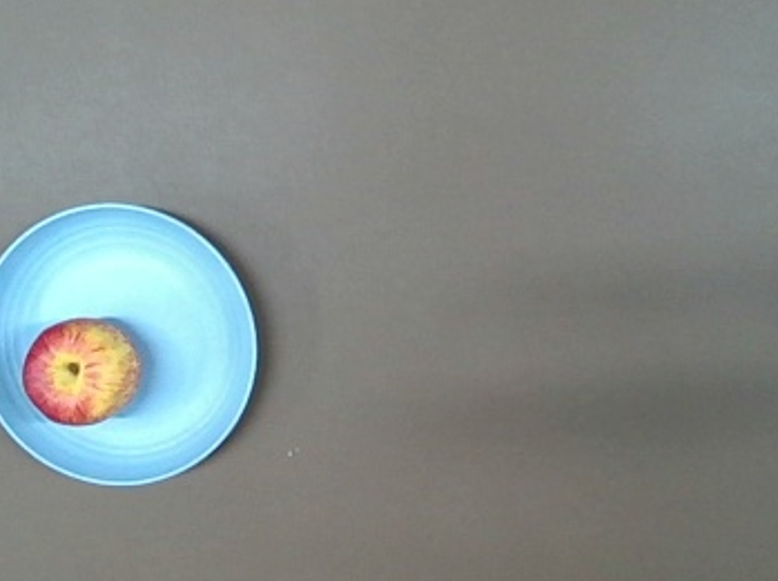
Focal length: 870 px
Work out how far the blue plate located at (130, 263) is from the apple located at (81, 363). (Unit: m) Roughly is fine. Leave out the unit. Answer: 0.08
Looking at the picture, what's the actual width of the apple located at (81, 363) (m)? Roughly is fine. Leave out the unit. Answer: 0.07
